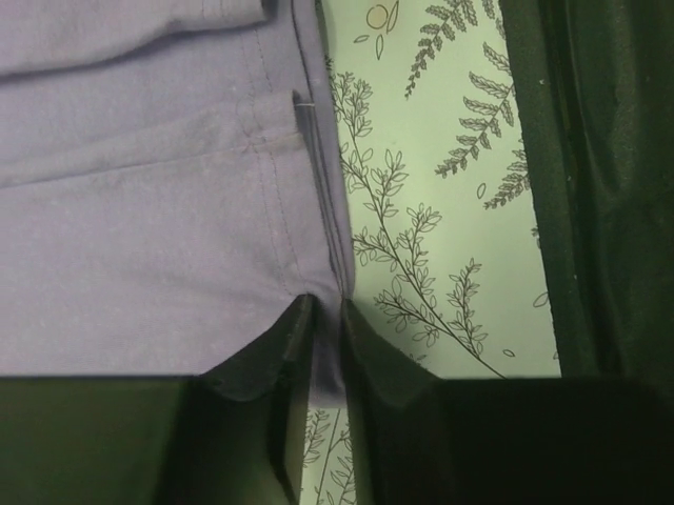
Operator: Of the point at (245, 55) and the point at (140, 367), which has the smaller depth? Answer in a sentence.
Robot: Of the point at (245, 55) and the point at (140, 367), the camera is closer to the point at (245, 55).
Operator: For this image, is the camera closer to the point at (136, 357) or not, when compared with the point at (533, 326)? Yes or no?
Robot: no
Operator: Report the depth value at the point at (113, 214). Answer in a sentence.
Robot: The point at (113, 214) has a depth from the camera of 160 millimetres.
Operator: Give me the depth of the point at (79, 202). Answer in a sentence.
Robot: The point at (79, 202) lies at roughly 162 millimetres from the camera.
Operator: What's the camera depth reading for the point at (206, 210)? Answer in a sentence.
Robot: The distance between the lens and the point at (206, 210) is 153 millimetres.
